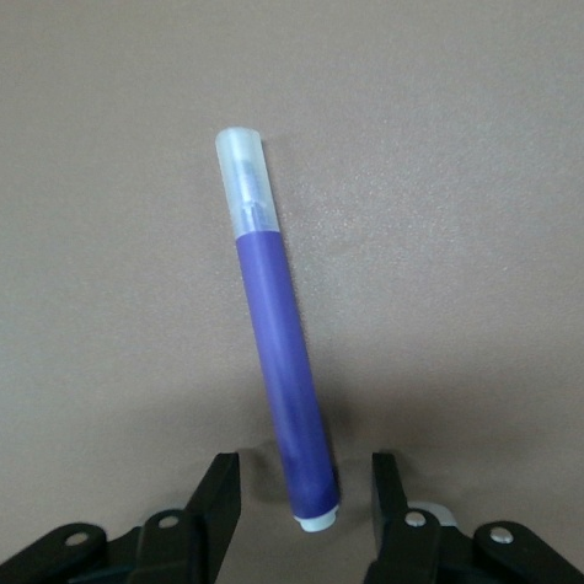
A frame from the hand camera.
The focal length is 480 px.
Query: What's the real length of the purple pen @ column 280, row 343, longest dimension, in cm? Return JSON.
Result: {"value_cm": 12.6}
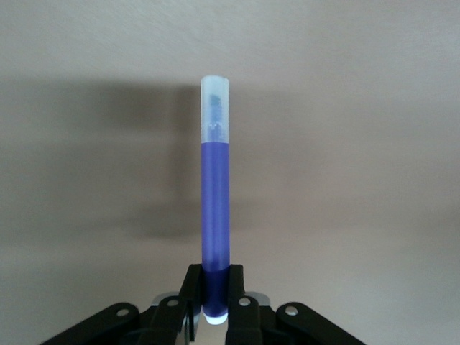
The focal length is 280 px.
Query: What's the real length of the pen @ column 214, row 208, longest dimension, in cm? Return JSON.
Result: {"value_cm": 13.0}
